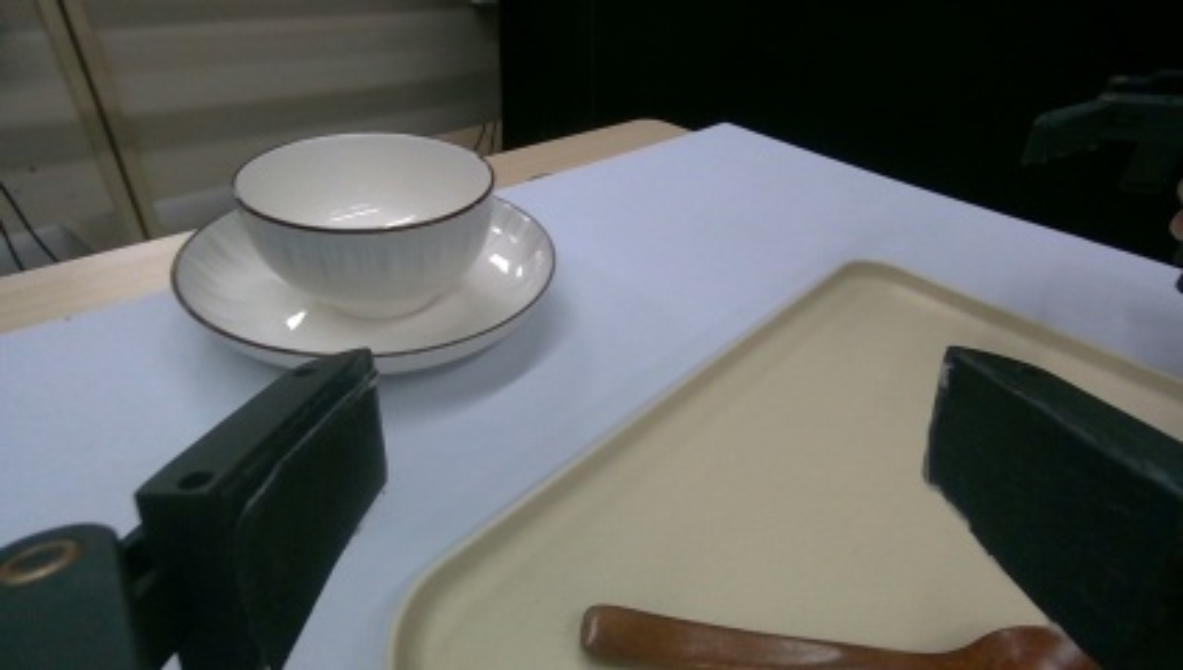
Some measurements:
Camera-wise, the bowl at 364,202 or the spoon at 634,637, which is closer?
The spoon, it seems.
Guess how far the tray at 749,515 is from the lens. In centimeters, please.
Close to 23 centimeters.
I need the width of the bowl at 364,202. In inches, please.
Around 4 inches across.
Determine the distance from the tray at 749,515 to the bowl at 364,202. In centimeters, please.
It's about 25 centimeters.
